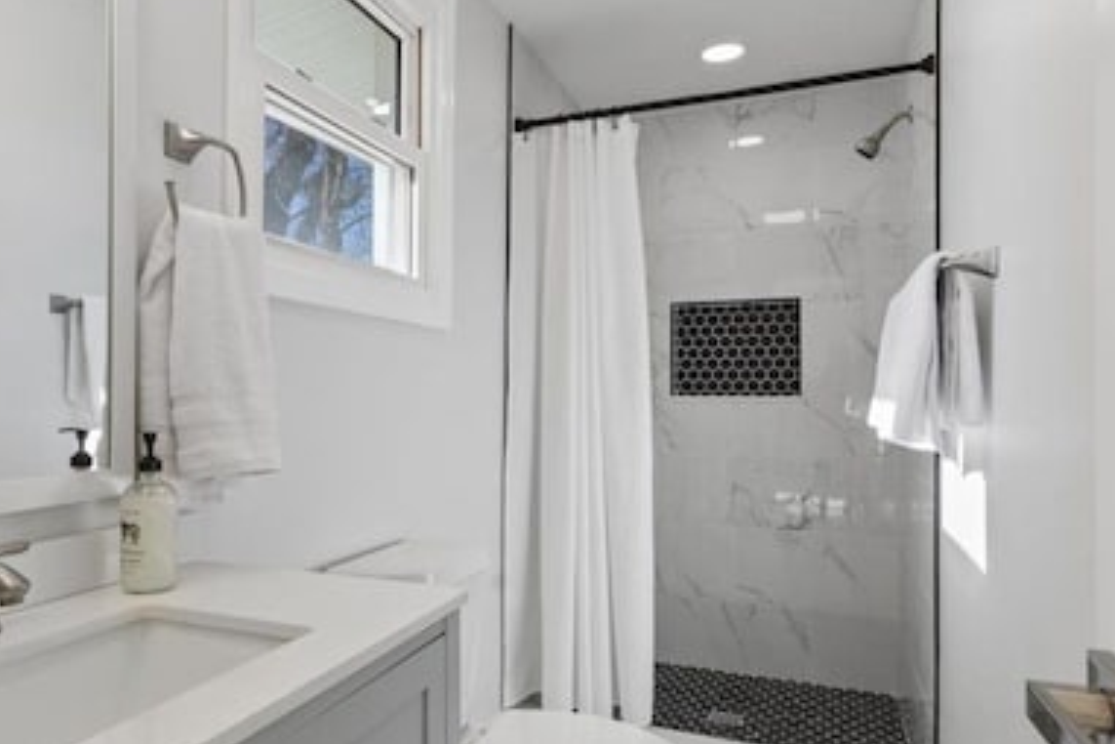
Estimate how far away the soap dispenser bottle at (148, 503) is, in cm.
110.6
